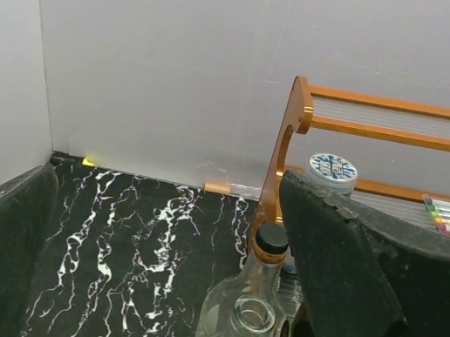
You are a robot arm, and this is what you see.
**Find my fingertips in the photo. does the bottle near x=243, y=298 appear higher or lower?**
lower

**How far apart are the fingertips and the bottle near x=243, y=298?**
6.3 inches

